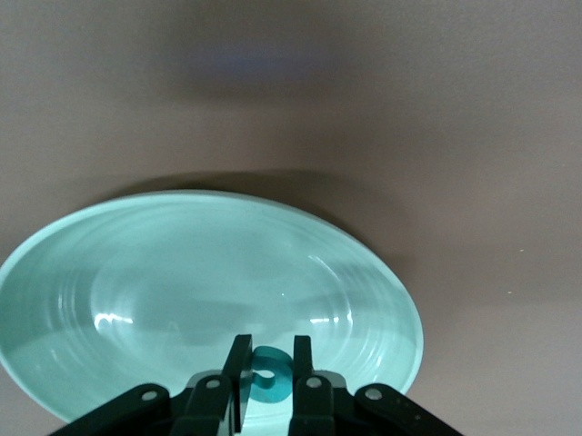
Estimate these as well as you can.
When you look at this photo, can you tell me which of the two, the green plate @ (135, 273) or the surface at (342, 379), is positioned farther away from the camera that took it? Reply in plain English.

the green plate @ (135, 273)

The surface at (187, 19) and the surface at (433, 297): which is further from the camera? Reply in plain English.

I'd go with the surface at (433, 297).

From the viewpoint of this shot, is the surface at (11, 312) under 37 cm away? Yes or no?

Yes.

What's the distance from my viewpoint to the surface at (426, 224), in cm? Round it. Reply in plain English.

16 cm from the camera.

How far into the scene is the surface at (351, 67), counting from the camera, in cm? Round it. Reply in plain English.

Roughly 12 cm.

